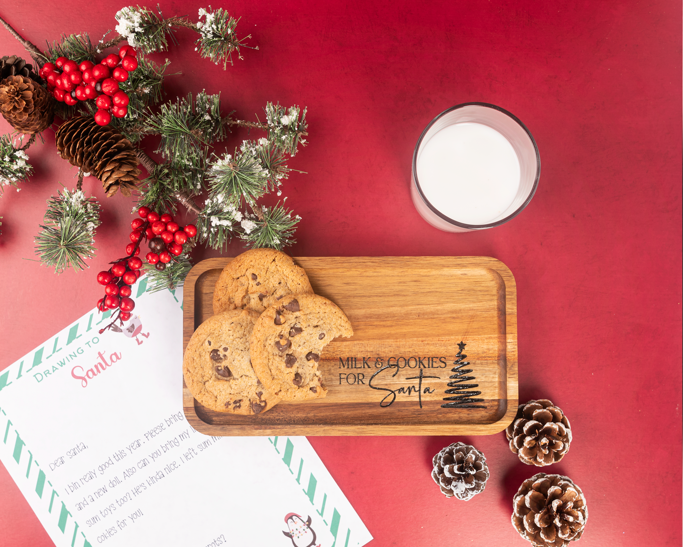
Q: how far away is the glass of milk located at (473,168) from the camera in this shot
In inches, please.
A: Depth: 13.2 in.
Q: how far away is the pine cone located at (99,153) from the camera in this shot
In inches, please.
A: Depth: 12.8 in.
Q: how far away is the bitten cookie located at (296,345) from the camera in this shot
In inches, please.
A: Depth: 13.4 in.
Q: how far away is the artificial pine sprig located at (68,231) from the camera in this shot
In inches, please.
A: Depth: 13.3 in.
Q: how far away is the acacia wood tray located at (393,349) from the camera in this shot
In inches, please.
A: Depth: 14.4 in.
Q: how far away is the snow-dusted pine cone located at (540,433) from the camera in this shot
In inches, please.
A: Depth: 14.4 in.
